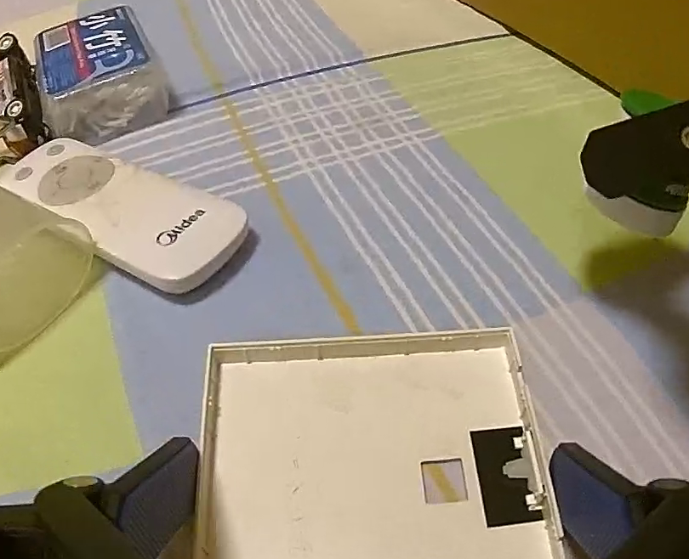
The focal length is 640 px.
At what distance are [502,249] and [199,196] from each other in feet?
0.350

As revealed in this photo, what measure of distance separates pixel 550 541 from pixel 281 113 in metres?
0.211

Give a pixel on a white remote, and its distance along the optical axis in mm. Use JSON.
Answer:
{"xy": [129, 213], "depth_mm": 210}

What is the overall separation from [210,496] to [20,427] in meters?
0.069

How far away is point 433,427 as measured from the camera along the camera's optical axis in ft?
0.515

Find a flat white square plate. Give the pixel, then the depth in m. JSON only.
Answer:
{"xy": [367, 464], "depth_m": 0.151}

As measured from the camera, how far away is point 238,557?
0.136 metres

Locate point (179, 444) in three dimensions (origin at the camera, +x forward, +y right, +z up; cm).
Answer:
(13.8, -3.8, -3.7)

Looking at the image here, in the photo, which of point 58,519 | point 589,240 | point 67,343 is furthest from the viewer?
point 589,240

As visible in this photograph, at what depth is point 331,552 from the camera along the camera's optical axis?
13.7 cm

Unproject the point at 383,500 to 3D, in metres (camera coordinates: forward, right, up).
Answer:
(0.145, 0.009, -0.053)

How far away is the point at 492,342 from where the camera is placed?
0.171 metres

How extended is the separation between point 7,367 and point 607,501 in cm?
17.8

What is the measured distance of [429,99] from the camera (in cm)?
28.2

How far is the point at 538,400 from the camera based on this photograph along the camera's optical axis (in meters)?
0.172

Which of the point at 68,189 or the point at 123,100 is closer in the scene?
the point at 68,189

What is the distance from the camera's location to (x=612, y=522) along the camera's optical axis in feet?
0.334

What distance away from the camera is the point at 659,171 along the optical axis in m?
0.132

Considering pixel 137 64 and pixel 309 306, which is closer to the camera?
pixel 309 306
